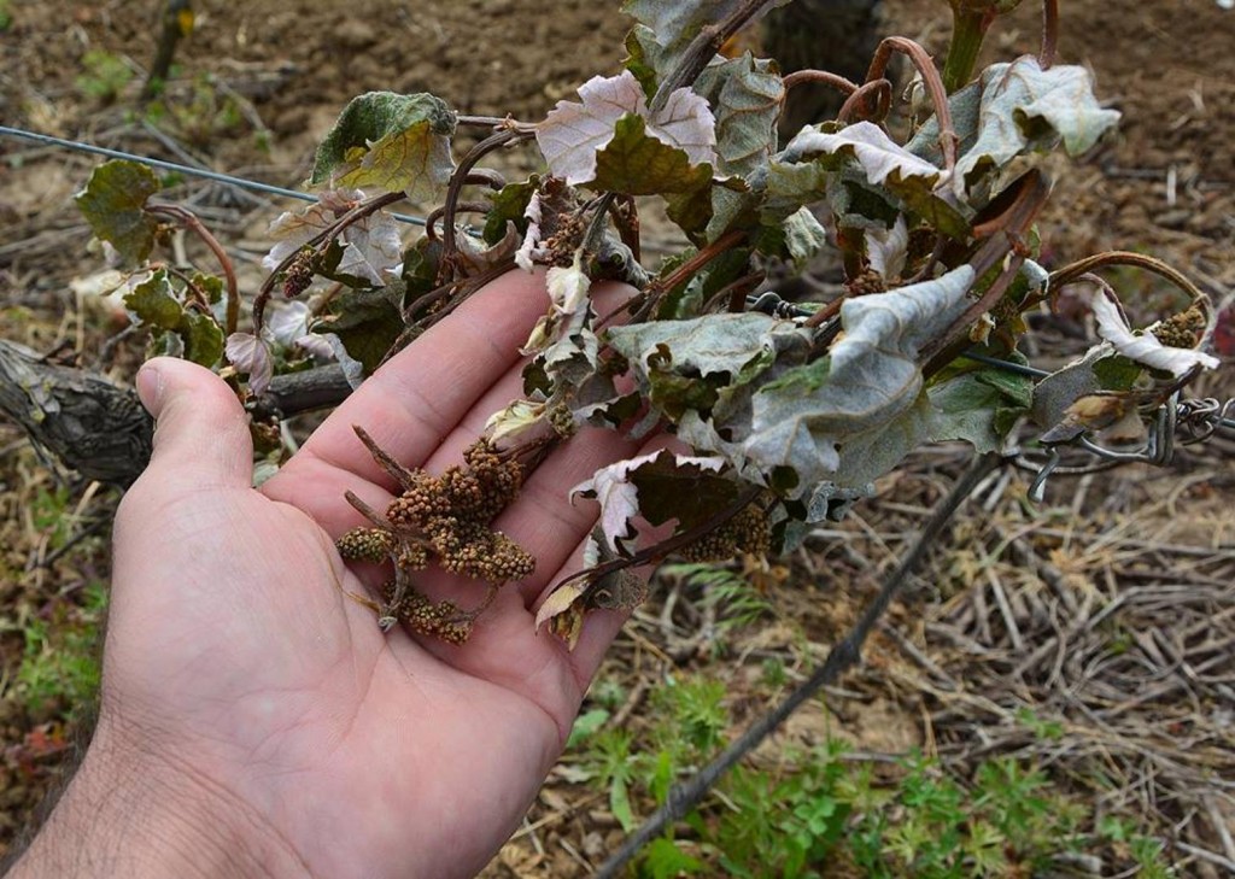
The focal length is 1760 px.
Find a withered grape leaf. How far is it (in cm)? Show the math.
Location: (703, 355)
Edges: (631, 369), (809, 338)
Span in pixels = √((809 - 631)² + (369 - 338)²) = 181 px
Actual span ≈ 4.2 cm
Distance = focal length · actual span / span in pixels = 1760 · 4.2 / 181 = 40.8 cm
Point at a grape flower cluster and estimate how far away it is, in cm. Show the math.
Location: (440, 535)
Edges: (391, 625), (490, 443)
Span in pixels = √((490 - 391)² + (625 - 443)²) = 207 px
Actual span ≈ 5.3 cm
Distance = focal length · actual span / span in pixels = 1760 · 5.3 / 207 = 45.1 cm
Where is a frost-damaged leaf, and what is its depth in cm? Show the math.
Location: (853, 392)
Edges: (768, 482), (971, 268)
Span in pixels = √((971 - 768)² + (482 - 268)²) = 295 px
Actual span ≈ 6.3 cm
Distance = focal length · actual span / span in pixels = 1760 · 6.3 / 295 = 37.6 cm
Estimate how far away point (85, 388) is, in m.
0.522
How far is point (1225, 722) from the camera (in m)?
0.628
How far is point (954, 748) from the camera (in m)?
0.624
